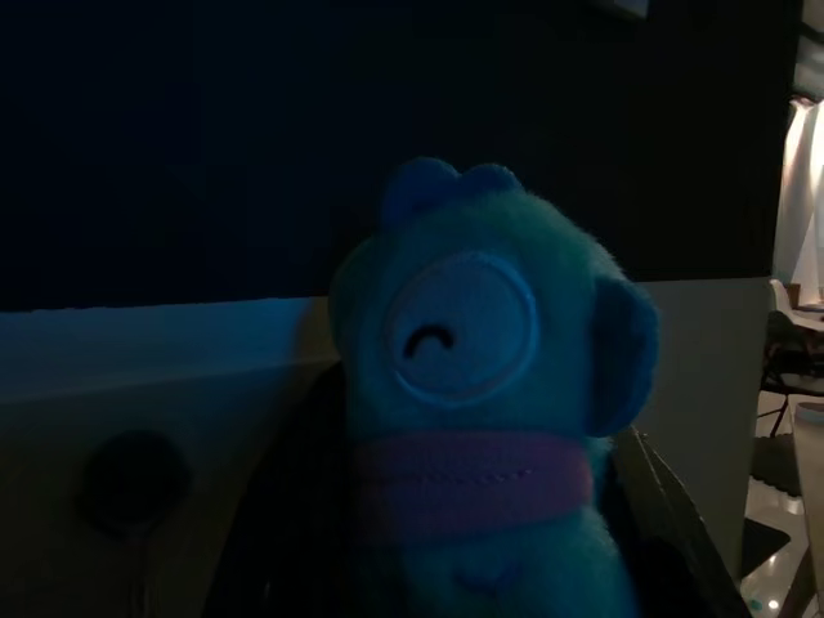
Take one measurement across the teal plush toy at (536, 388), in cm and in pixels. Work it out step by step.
Real size ≈ 4.3 cm
Edge pixels: (348, 388), (649, 388)
Apparent size = 649 - 348 = 301 px
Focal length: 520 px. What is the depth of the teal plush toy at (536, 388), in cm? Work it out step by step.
Depth = focal length * real size / apparent size = 520 * 4.3 / 301 = 7.4 cm
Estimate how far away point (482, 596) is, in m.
0.062
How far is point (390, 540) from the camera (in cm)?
6.6
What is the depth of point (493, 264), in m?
0.075
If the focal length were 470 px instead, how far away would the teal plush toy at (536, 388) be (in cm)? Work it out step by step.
Depth = focal length * real size / apparent size = 470 * 4.3 / 301 = 6.7 cm
